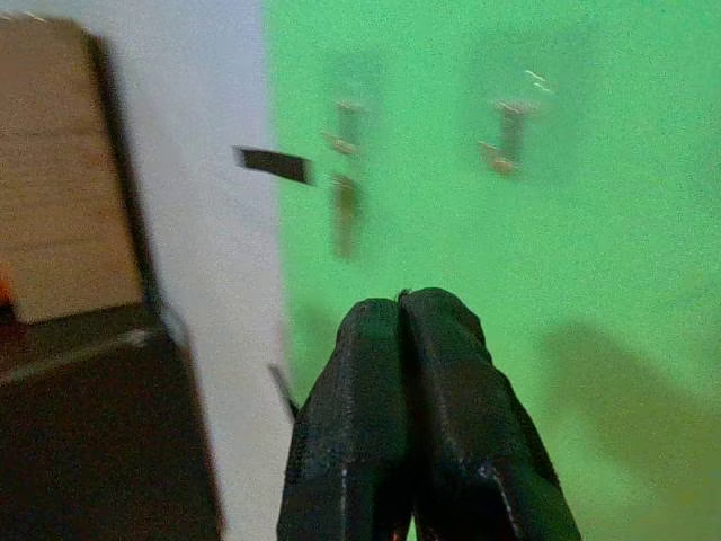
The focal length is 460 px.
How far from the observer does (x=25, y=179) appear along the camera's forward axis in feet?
1.91

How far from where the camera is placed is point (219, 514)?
812 millimetres

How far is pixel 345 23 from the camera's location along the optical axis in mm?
227

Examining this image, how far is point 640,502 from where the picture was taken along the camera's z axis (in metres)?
0.16

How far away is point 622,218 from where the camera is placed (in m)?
0.15

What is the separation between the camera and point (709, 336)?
0.13 m

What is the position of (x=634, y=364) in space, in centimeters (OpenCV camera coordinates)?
(9.3, 3.3, 15.3)

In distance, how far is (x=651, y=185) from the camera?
0.14 metres

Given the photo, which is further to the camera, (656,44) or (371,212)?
(371,212)

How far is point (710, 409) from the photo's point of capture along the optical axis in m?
0.14

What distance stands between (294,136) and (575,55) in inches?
7.23

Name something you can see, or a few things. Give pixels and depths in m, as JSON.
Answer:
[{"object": "key", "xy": [344, 214], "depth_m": 0.266}]

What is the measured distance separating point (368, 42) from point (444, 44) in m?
0.05

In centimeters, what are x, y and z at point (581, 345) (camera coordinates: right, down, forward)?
(8.2, 2.9, 16.6)

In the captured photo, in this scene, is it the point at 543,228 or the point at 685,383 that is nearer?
the point at 685,383

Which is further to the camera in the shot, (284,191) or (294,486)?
(284,191)

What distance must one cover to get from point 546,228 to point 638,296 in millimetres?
38

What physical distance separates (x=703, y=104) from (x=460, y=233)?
0.317 ft
